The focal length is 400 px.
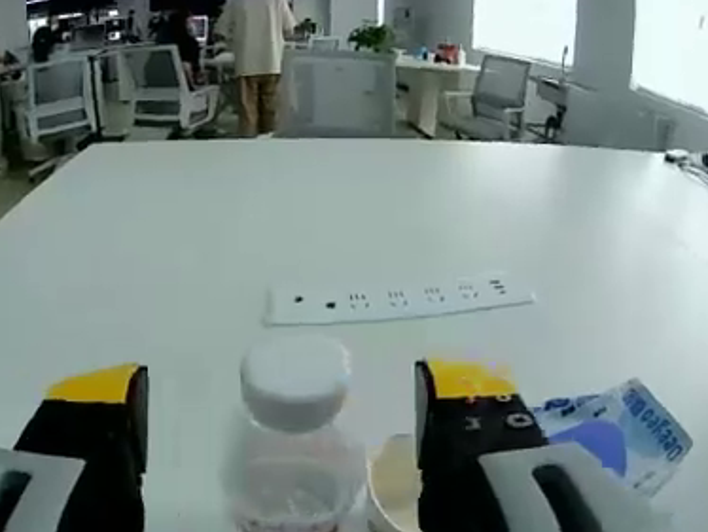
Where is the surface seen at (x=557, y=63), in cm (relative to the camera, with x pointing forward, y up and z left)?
(275.6, 156.9, -180.9)

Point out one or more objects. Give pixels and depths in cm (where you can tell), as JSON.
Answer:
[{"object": "paper cup", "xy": [394, 495]}, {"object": "desk", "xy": [231, 233], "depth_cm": 50.3}, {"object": "clear white-capped bottle", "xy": [292, 470]}]

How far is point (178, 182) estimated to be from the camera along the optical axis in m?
0.631

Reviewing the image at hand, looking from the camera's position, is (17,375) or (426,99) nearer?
(17,375)

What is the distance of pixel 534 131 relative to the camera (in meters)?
2.678

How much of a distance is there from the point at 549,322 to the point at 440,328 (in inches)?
5.08

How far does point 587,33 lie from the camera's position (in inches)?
87.96

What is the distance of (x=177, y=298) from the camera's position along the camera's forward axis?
1.268ft

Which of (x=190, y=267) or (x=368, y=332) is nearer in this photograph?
(x=368, y=332)

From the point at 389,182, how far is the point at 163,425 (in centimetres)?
54.8

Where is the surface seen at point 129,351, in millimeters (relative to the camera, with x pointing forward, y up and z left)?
(314, -85, 195)

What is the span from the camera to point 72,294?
35.9 centimetres

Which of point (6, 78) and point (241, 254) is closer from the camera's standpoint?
point (241, 254)

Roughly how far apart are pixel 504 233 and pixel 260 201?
0.370m

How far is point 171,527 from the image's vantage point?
0.643 feet

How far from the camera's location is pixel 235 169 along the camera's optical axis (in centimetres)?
69.4

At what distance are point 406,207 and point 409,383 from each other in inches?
13.50

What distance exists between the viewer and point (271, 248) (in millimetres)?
482
